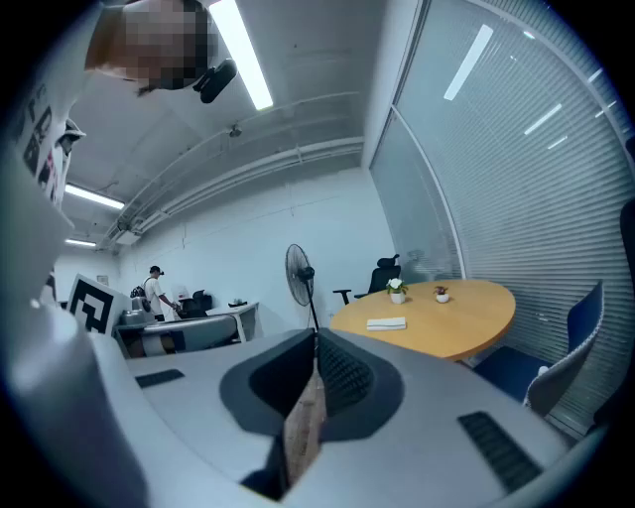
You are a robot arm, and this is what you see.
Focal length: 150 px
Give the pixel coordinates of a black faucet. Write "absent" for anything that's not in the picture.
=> absent
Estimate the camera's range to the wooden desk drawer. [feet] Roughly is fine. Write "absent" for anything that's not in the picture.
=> absent
depth of the spot at [333, 127]
[feet] Roughly is fine.
=> ~7 ft
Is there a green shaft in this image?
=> no
Give a pixel on a standing fan, and its distance along the optical axis in feet. Write "absent" for anything that's not in the picture.
=> [300, 271], 6 ft
Give an estimate of the distance between the spot at [261, 330] and the spot at [364, 183]. [feet] Roughly is fine.
=> ~10 ft
